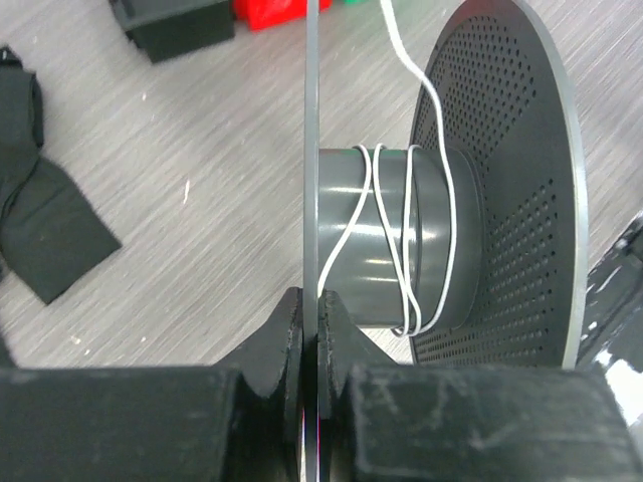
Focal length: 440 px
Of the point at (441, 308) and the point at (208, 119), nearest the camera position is the point at (441, 308).
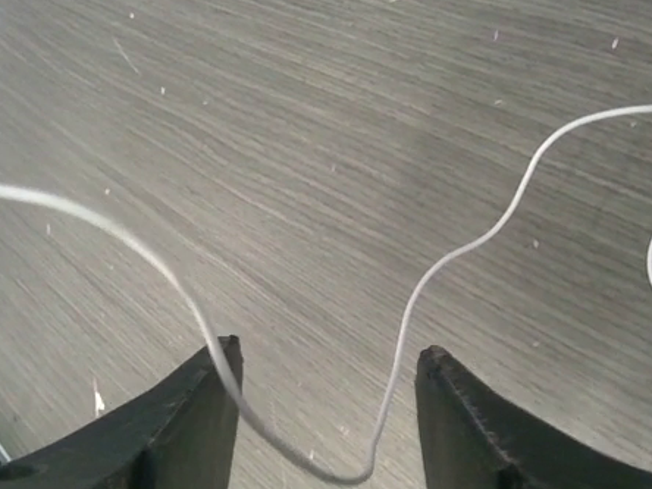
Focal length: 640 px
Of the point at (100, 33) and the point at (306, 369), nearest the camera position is the point at (306, 369).
